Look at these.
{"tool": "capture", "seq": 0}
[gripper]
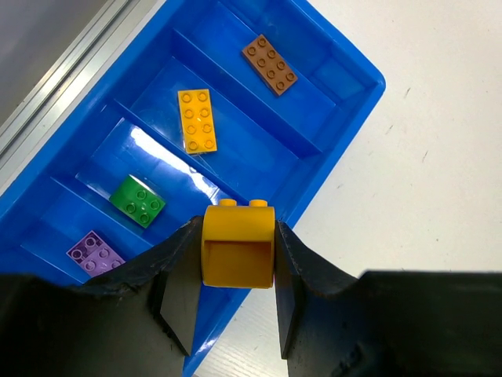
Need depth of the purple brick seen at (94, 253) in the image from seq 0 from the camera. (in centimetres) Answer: 28.7
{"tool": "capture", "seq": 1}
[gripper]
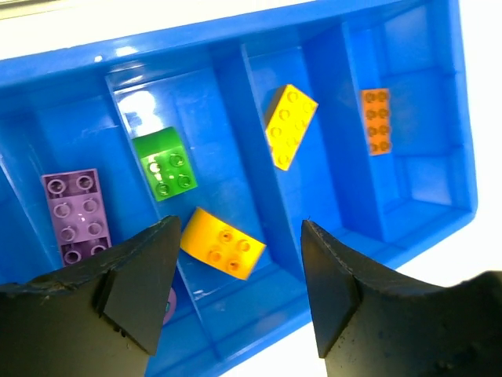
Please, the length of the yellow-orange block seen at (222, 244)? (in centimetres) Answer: 5.8
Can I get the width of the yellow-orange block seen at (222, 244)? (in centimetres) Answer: 3.1
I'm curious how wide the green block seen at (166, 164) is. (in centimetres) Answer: 3.1
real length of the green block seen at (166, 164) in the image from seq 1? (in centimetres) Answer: 4.8
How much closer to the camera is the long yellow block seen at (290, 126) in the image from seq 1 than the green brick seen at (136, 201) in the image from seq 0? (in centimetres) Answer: 4.5
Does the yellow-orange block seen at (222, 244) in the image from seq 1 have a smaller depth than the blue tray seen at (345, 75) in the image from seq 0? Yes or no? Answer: Yes
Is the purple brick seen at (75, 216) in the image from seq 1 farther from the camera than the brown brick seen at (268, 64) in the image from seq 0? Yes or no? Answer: No
